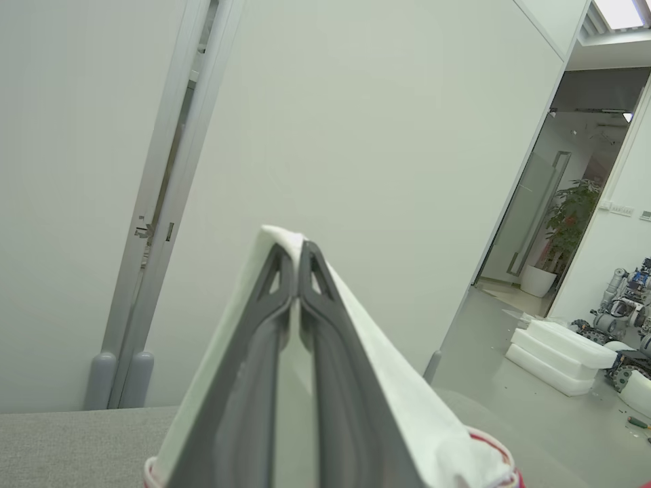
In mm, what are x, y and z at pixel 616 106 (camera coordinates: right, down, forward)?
(3020, -1441, 3644)

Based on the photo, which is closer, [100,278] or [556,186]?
[100,278]

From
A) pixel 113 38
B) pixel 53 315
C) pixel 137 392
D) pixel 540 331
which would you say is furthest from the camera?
pixel 540 331

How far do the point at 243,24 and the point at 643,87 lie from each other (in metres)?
4.587

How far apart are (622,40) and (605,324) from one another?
8.282ft

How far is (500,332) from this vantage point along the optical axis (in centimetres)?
266.4

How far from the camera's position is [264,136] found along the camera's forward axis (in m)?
0.595

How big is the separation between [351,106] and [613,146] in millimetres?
4873

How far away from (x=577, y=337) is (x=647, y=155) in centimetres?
227.0

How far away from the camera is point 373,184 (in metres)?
0.779

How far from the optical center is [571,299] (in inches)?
134.40

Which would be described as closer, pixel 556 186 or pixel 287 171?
pixel 287 171

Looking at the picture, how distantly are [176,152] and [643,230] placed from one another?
398.1cm

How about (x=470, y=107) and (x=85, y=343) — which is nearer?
(x=85, y=343)

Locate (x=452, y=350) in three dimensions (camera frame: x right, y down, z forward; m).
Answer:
(0.723, 0.612, 2.011)

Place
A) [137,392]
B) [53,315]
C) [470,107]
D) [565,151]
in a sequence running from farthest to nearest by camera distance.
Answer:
[565,151], [470,107], [137,392], [53,315]

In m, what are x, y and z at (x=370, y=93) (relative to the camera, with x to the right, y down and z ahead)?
(0.093, -0.312, 0.691)

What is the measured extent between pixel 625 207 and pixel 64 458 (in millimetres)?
4227

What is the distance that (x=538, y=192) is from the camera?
4.328 meters

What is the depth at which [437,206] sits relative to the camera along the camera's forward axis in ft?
3.061

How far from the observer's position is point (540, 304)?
4173 mm

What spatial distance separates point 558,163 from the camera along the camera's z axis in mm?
4313

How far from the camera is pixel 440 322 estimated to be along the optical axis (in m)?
1.143
